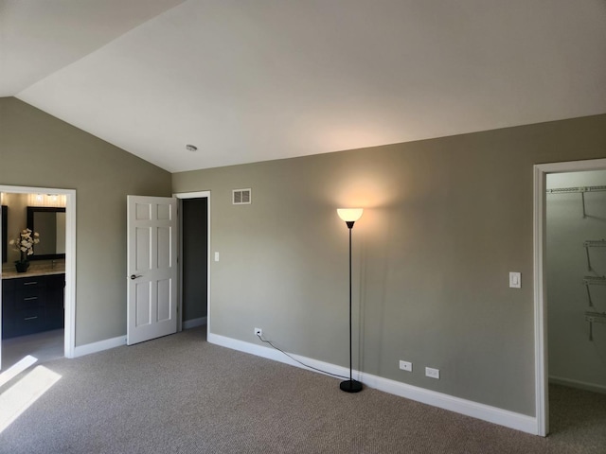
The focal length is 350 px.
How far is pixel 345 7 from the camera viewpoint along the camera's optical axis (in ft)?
6.60

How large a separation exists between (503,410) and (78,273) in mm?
4773

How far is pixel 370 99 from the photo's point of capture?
2779mm

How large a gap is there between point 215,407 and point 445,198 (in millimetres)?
2756

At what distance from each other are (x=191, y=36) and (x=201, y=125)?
1342 millimetres

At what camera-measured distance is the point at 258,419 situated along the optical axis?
9.52 feet

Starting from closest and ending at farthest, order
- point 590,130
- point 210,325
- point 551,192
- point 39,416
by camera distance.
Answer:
point 590,130, point 39,416, point 551,192, point 210,325

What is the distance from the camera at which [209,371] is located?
3.89 metres

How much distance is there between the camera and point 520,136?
2.72 metres

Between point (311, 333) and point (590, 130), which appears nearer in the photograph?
point (590, 130)

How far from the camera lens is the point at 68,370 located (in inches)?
154

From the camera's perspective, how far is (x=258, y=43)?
7.95 ft

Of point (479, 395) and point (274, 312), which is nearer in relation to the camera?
point (479, 395)

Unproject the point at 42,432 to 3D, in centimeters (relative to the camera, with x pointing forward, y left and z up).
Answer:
(270, 202, -160)

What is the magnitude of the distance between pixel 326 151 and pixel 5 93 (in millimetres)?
3503

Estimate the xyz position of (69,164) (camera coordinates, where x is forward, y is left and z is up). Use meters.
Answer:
(4.31, 2.89, 0.78)

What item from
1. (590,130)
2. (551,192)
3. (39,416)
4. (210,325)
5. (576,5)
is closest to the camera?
(576,5)

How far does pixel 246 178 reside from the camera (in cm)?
450

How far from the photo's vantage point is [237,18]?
2244 mm

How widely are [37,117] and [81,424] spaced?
340cm

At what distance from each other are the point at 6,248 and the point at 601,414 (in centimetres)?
747

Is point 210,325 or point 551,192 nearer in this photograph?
point 551,192

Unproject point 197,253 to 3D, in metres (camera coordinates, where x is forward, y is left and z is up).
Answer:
(5.76, 1.75, -0.45)
